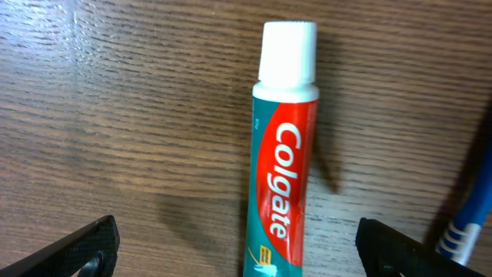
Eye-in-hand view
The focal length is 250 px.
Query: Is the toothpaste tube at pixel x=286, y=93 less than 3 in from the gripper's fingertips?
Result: yes
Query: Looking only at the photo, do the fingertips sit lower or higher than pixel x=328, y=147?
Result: lower
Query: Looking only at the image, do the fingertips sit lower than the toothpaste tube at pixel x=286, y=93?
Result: yes
